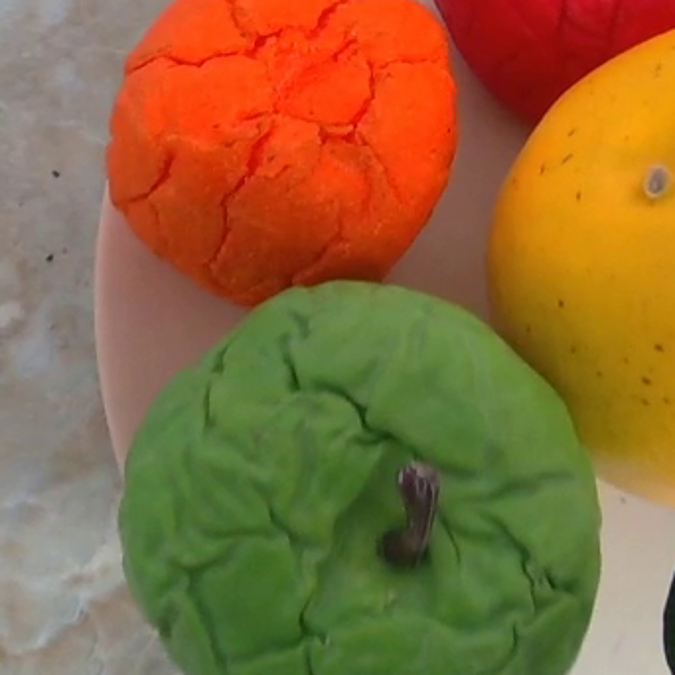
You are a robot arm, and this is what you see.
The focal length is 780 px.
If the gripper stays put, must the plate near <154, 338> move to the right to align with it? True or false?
True.

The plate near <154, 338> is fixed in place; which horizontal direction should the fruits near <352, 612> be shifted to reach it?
left

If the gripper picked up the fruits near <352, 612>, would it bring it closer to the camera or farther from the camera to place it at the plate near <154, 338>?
farther

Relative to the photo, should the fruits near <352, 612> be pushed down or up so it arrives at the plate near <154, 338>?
up

